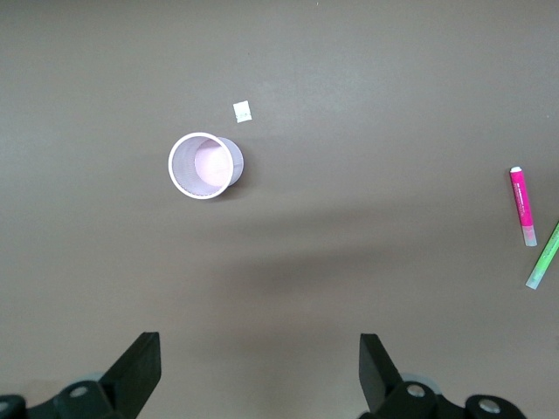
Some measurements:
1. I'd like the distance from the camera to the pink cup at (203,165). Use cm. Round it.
55 cm
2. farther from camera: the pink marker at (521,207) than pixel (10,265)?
no
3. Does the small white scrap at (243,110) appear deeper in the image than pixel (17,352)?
no
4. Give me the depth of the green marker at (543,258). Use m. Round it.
0.54 m
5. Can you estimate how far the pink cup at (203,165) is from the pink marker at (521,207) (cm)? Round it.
51 cm
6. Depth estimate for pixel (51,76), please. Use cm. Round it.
55 cm
